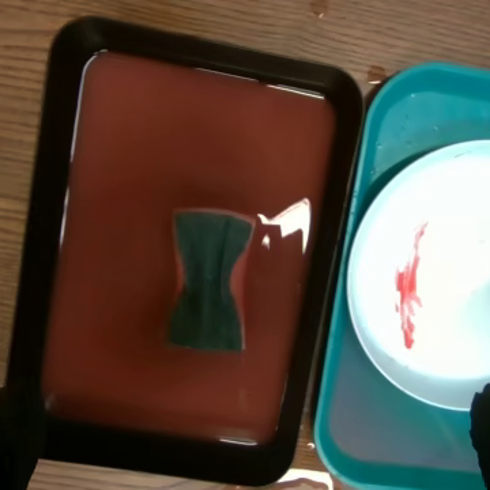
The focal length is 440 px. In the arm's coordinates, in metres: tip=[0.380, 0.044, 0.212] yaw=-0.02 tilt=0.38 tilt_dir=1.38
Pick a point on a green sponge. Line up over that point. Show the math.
Green sponge: at (211, 232)
Going straight down, the gripper lands at: (238, 273)
Offset right in the picture ≈ -0.018 m
Offset up in the picture ≈ 0.027 m
Picture right, in the arm's axes = (cos(yaw), sin(yaw)) = (cos(-0.02), sin(-0.02)) = (1.000, -0.020)
Picture up, in the arm's axes = (-sin(yaw), cos(yaw)) = (0.020, 1.000)
Move = offset right × picture right + offset up × picture up = -0.018 × (1.000, -0.020) + 0.027 × (0.020, 1.000) = (-0.017, 0.027) m
New position = tip + move = (0.380, 0.044) + (-0.017, 0.027) = (0.363, 0.071) m
Distance to move = √((-0.017)² + 0.027²) = 0.032 m
Lined up before the move (within 0.02 m)? 0.032 ≥ 0.02, so no
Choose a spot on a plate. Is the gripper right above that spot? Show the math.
Plate: at (483, 226)
Going straight down, the gripper lands at: (238, 273)
Offset right in the picture ≈ 0.174 m
Offset up in the picture ≈ 0.031 m
Picture right, in the arm's axes = (cos(yaw), sin(yaw)) = (cos(-0.02), sin(-0.02)) = (1.000, -0.020)
Picture up, in the arm's axes = (-sin(yaw), cos(yaw)) = (0.020, 1.000)
Move = offset right × picture right + offset up × picture up = 0.174 × (1.000, -0.020) + 0.031 × (0.020, 1.000) = (0.175, 0.028) m
New position = tip + move = (0.380, 0.044) + (0.175, 0.028) = (0.555, 0.072) m
Distance to move = √(0.175² + 0.028²) = 0.177 m
Lined up (within 0.02 m)? 0.177 ≥ 0.02, so no
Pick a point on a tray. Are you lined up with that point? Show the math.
Tray: at (392, 441)
Going straight down, the gripper lands at: (238, 273)
Offset right in the picture ≈ 0.118 m
Offset up in the picture ≈ -0.132 m
Picture right, in the arm's axes = (cos(yaw), sin(yaw)) = (cos(-0.02), sin(-0.02)) = (1.000, -0.020)
Picture up, in the arm's axes = (-sin(yaw), cos(yaw)) = (0.020, 1.000)
Move = offset right × picture right + offset up × picture up = 0.118 × (1.000, -0.020) + (-0.132) × (0.020, 1.000) = (0.115, -0.134) m
New position = tip + move = (0.380, 0.044) + (0.115, -0.134) = (0.495, -0.090) m
Distance to move = √(0.115² + (-0.134)²) = 0.177 m
Lined up (within 0.02 m)? 0.177 ≥ 0.02, so no
